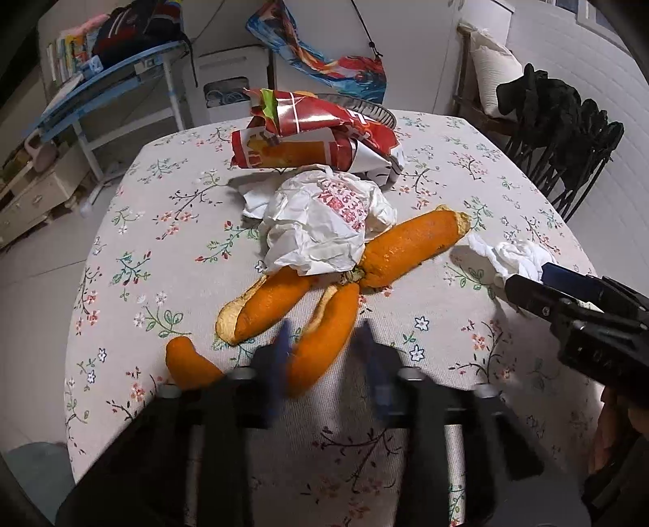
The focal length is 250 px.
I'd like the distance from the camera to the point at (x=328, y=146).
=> 0.134 metres
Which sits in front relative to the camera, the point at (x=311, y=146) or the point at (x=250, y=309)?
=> the point at (x=250, y=309)
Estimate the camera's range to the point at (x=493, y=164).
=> 0.234 metres
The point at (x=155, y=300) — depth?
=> 0.128 metres
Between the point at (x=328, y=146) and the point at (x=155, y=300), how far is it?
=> 0.140 metres
